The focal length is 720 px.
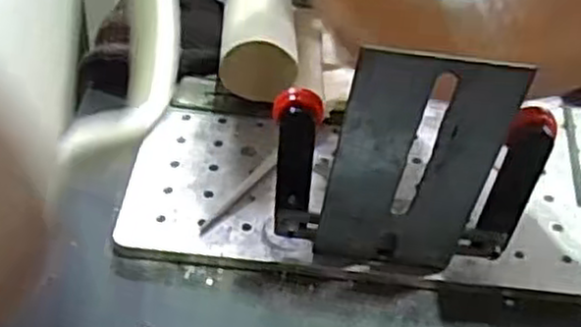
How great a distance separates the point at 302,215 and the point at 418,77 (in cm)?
10.3

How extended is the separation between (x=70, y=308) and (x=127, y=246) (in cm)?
5.0

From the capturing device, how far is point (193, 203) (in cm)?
42.4

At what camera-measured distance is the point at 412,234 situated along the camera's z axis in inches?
15.11

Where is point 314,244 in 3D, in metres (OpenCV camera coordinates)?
(0.012, 0.044, 0.400)

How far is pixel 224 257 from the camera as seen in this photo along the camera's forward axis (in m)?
0.398

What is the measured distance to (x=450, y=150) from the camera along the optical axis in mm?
350

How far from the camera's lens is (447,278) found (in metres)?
0.401

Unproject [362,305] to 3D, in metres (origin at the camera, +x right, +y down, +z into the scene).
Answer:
(0.037, 0.076, 0.388)

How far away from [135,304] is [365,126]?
14.8 centimetres

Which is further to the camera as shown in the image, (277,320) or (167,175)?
(167,175)

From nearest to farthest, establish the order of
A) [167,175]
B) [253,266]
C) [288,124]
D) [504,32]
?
[288,124] < [253,266] < [167,175] < [504,32]

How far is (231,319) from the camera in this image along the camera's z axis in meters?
0.371

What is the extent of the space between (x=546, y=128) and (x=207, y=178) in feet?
0.614

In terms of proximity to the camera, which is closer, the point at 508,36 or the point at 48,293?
the point at 48,293

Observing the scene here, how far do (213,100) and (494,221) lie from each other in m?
0.207

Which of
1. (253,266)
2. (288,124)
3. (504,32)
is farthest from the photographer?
(504,32)

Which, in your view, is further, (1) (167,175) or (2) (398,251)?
(1) (167,175)

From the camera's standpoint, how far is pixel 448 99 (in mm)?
333

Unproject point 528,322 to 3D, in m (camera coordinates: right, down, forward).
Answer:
(0.121, 0.083, 0.390)

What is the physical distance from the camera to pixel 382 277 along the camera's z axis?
1.305 feet

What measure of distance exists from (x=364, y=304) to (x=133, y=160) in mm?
170

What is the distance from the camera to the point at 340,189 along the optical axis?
14.58 inches
